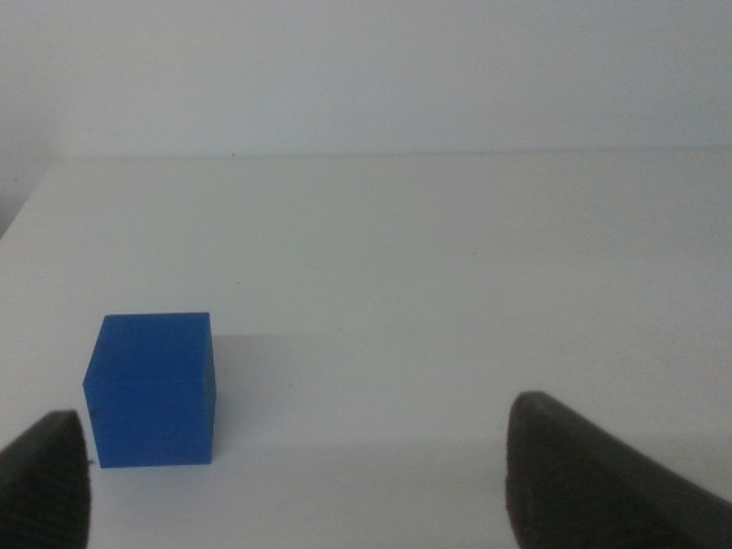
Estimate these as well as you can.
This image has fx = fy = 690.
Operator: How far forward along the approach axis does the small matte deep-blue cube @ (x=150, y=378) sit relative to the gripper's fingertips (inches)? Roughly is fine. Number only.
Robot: 6
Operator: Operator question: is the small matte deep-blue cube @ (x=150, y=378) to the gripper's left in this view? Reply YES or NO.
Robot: YES.
